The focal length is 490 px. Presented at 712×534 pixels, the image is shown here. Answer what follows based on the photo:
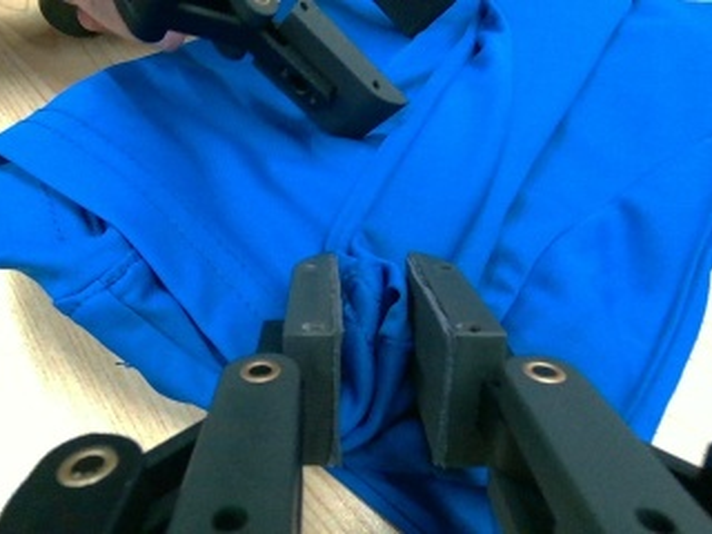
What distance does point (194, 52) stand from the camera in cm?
16.0

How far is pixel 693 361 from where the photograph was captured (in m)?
0.108

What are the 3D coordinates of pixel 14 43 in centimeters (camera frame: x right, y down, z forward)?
(-14.6, -9.6, 19.7)

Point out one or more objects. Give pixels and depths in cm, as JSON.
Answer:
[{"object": "blue garment", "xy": [194, 212], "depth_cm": 11.4}]

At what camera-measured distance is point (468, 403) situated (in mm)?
75

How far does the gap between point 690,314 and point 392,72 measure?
0.117 metres

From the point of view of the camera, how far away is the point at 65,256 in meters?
0.094

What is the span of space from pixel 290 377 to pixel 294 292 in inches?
0.84

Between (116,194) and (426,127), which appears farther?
(426,127)

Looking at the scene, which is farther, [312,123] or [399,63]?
[399,63]

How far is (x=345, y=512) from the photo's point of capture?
83mm

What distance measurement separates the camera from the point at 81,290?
0.093 m

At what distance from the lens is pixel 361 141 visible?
14.5 centimetres

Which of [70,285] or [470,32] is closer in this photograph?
[70,285]

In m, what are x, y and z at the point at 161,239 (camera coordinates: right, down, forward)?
(-0.042, -0.006, 0.102)

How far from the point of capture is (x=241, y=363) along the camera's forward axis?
68 millimetres

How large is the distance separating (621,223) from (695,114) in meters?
0.057

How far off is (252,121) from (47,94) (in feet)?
0.306
